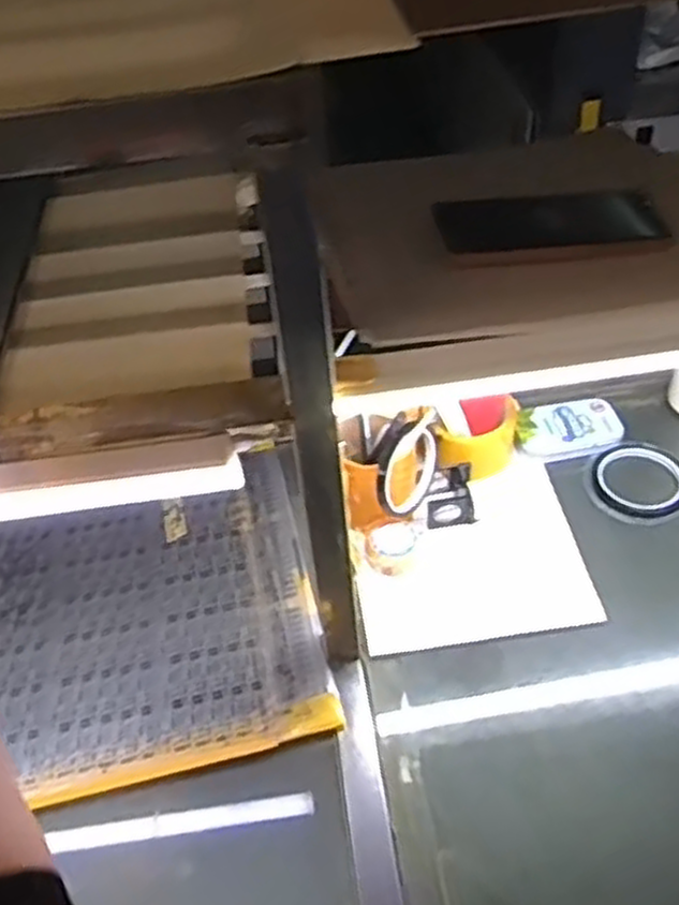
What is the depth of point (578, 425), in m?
0.898
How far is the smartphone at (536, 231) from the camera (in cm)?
60.5
